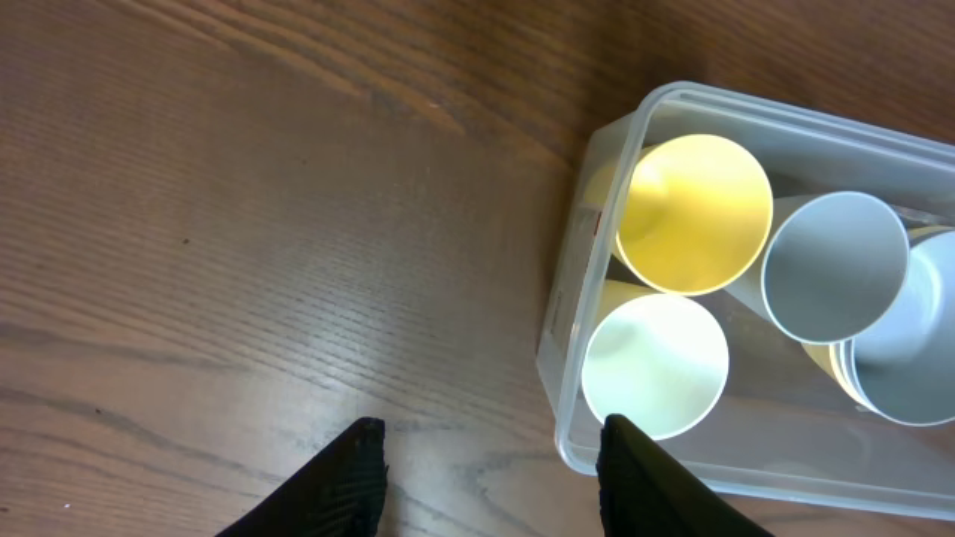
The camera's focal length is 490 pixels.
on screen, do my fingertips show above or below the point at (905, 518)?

In the frame, the fingertips are above the point at (905, 518).

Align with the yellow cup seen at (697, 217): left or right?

Right, judging by the image.

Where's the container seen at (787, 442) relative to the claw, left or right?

Right, judging by the image.

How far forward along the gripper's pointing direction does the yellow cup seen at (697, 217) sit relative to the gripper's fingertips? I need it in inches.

The yellow cup seen at (697, 217) is 7.4 inches ahead.

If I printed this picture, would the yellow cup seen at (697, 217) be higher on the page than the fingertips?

Yes.

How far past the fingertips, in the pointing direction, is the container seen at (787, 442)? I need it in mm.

Still 197 millimeters.

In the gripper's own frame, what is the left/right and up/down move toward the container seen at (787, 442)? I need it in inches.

The sideways and vertical offset from the gripper's axis to the container seen at (787, 442) is 9.0 inches right and 8.0 inches down.

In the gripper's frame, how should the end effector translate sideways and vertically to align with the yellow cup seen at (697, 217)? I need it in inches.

The alignment correction needed for the yellow cup seen at (697, 217) in the gripper's own frame is 4.8 inches right and 0.8 inches down.

